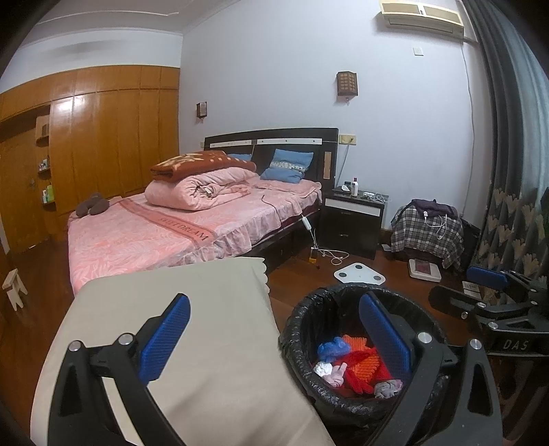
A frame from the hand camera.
Relative to the camera, the cloth-covered table at x=192, y=329 sits at a depth of 0.37m.
Comparing the surface at x=355, y=353 and the surface at x=105, y=167, the more distant object is the surface at x=105, y=167.
The camera is separated from the surface at x=236, y=185 by 1.53m.
The direct distance between the surface at x=345, y=372 and the cloth-covered table at x=192, y=329 works out to 0.33m.
Checking the surface at x=371, y=171 against the surface at x=345, y=372, the one with less depth is the surface at x=345, y=372.
The distance between the lens and the surface at x=342, y=232 is 1.63m.
The surface at x=402, y=78 lies at roughly 1.19m from the camera.
